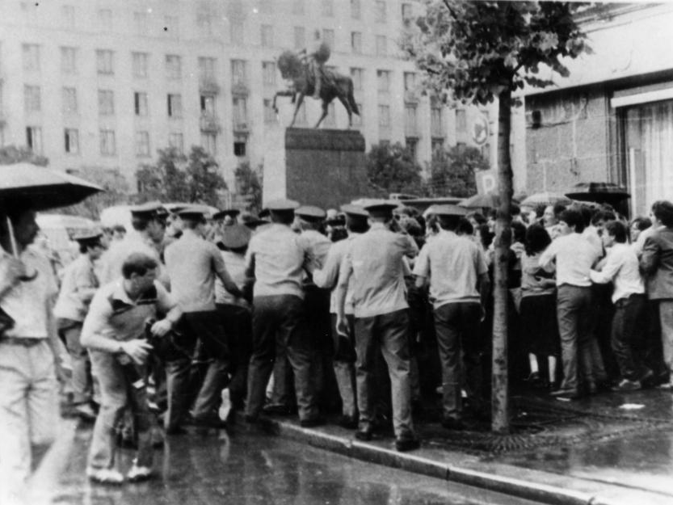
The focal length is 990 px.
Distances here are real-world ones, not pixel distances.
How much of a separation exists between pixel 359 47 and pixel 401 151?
85.5ft

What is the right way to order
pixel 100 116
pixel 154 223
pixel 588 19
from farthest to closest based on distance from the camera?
pixel 100 116 → pixel 588 19 → pixel 154 223

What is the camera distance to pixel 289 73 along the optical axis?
17.8 meters

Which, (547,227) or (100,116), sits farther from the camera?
(100,116)

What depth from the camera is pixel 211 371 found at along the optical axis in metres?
9.24

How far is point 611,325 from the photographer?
10719 mm

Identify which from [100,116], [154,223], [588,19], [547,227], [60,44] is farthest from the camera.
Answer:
[100,116]

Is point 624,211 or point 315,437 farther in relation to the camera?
point 624,211

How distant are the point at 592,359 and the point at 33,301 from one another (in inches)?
243

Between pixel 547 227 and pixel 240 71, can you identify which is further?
pixel 240 71

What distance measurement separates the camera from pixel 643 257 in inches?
403

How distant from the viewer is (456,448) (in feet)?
25.8

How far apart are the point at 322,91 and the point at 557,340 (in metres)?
8.76

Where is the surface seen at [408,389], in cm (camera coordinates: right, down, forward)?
(58, 111, 799)

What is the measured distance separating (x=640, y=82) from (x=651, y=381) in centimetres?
773

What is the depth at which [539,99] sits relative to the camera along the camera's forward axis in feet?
61.2

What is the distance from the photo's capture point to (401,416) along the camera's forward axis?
26.0 ft

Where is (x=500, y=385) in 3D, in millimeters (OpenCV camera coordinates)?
(1387, 1127, 8343)

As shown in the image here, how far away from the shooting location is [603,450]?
25.0ft

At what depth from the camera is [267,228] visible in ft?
31.0

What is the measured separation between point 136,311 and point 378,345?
2171mm

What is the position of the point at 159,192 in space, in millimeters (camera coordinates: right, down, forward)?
(-9020, -3048, 50203)

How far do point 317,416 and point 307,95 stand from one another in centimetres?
995
